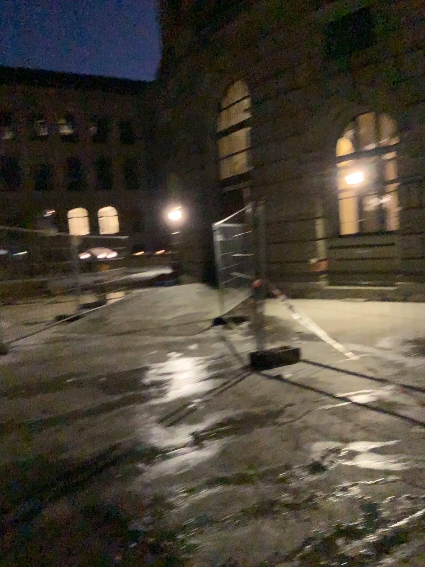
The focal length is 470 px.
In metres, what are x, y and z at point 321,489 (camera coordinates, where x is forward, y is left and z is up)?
(2.80, -0.65, -1.26)

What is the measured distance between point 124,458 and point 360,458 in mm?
1642

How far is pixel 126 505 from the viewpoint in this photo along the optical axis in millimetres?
2740

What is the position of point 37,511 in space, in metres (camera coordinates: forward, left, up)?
(2.71, 1.00, -1.35)

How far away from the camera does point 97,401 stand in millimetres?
4711

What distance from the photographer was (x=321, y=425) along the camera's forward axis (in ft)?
12.4

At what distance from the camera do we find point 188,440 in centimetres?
363

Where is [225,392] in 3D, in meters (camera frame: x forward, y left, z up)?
(4.75, -0.14, -1.15)

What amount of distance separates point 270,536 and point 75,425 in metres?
2.24

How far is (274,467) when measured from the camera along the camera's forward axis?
312 cm

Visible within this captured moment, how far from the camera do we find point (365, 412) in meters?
3.98

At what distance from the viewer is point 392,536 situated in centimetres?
232

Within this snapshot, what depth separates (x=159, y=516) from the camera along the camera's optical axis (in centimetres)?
261

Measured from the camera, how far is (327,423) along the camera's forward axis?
3807 millimetres
